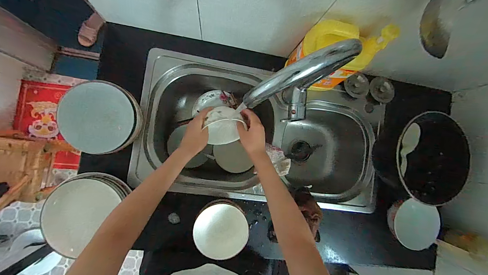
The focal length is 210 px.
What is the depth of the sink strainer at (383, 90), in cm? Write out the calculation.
Edges: (381, 77), (381, 103)
Real span ≈ 8.3 cm
Span in pixels = 103 − 77 = 26 px
Depth = focal length × real span / span in pixels = 210 × 8.3 / 26 = 67.0 cm
